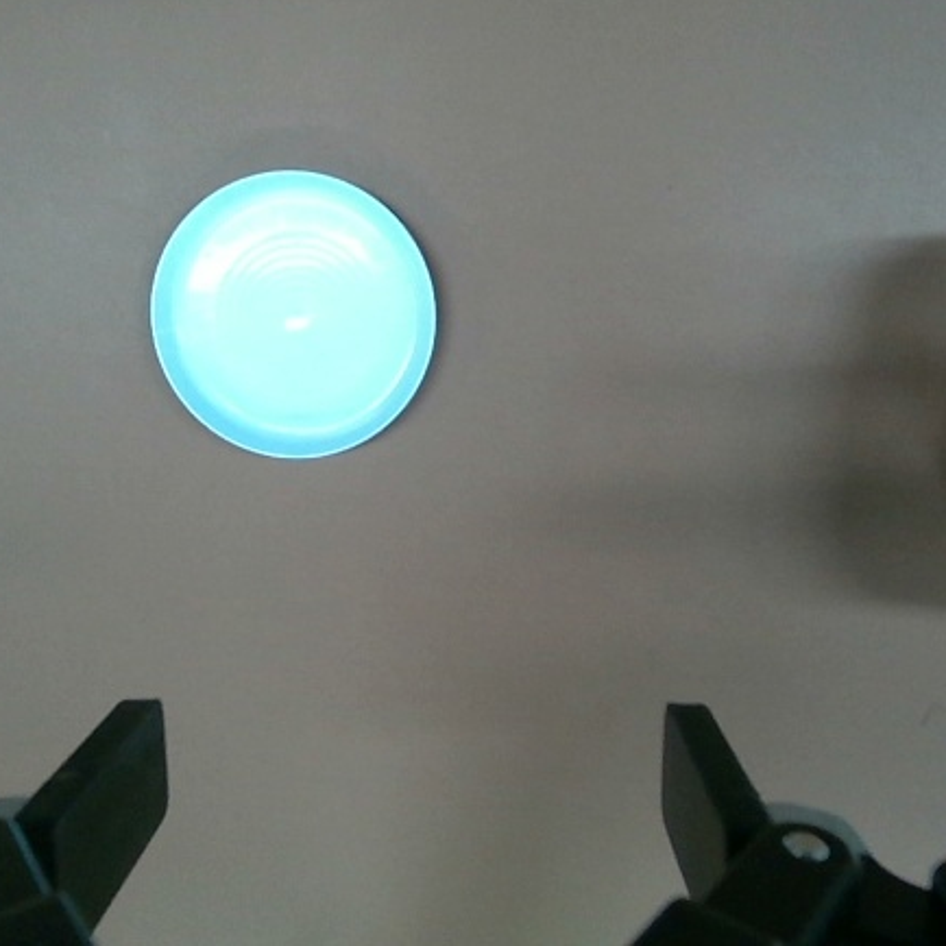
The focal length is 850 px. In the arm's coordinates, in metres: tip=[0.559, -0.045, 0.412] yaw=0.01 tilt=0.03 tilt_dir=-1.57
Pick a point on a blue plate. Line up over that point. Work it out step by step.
Blue plate: pixel (293, 297)
Going straight down, the gripper lands at: (452, 450)
Offset right in the picture ~ -0.102 m
Offset up in the picture ~ 0.106 m
Picture right, in the arm's axes = (cos(yaw), sin(yaw)) = (cos(0.01), sin(0.01)) = (1.000, 0.010)
Picture up, in the arm's axes = (-sin(yaw), cos(yaw)) = (-0.010, 1.000)
Move = offset right * picture right + offset up * picture up = -0.102 * (1.000, 0.010) + 0.106 * (-0.010, 1.000) = (-0.103, 0.105) m
Goal = tip + move = (0.559, -0.045) + (-0.103, 0.105) = (0.456, 0.060) m
Distance to move = sqrt((-0.103)**2 + 0.105**2) = 0.147 m
Already lined up (within 0.02 m)? 0.147 >= 0.02, so no
